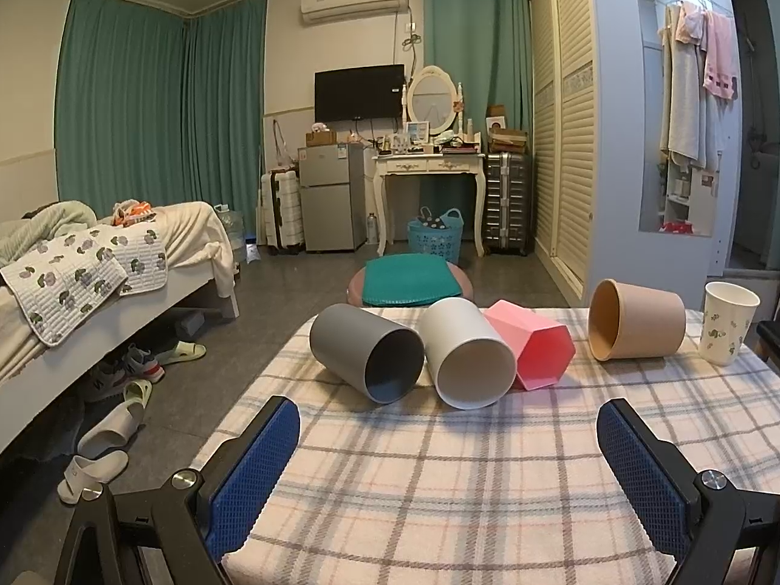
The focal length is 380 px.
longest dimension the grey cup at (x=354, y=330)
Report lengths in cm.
11.4 centimeters.
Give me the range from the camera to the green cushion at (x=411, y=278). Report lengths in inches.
30.0 inches.
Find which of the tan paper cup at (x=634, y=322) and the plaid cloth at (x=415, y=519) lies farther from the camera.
The tan paper cup.
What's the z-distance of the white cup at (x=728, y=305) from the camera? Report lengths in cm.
31.7 centimeters.
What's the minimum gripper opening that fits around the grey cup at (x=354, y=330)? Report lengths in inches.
2.5 inches.
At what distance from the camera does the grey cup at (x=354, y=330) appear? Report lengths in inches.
12.6 inches.
